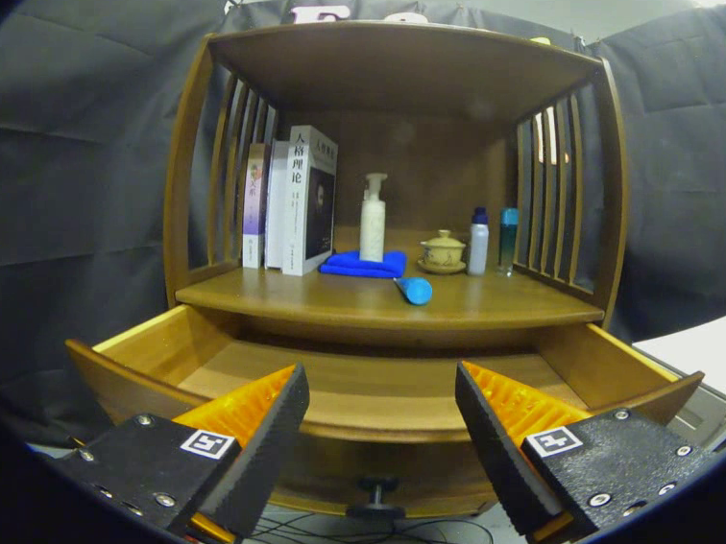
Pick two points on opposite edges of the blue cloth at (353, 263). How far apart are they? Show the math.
True size ≈ 13.4 cm
Opposite edges: (324, 263), (405, 265)
Size in the image = √((405 − 324)² + (265 − 263)²) = 81 px
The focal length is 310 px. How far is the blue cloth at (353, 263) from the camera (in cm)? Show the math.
Depth = focal length × true size ÷ size in the image = 310 × 13.4 ÷ 81 = 51.3 cm
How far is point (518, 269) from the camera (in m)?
0.59
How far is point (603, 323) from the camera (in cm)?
29.7
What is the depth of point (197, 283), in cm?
35.9
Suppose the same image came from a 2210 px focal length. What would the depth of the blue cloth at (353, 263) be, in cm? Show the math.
Depth = focal length × true size ÷ size in the image = 2210 × 13.4 ÷ 81 = 365.6 cm
